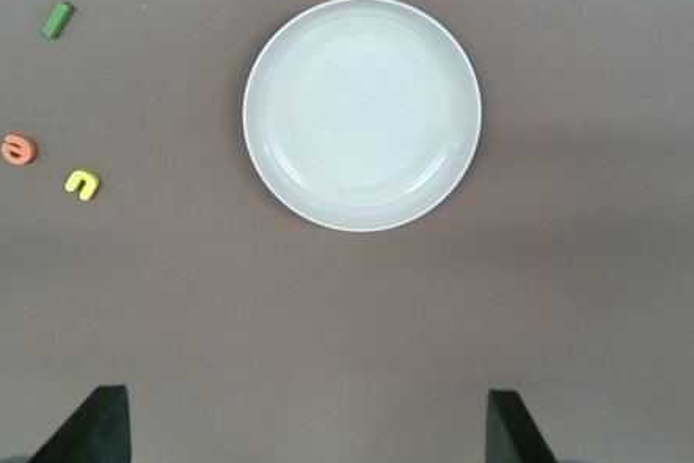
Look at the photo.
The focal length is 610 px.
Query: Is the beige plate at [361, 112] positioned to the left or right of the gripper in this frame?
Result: right
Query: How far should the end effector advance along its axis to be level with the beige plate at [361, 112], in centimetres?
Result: 36.9
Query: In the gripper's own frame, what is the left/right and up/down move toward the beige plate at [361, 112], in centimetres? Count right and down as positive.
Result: [2.1, -7.8]
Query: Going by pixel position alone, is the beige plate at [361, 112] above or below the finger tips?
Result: above
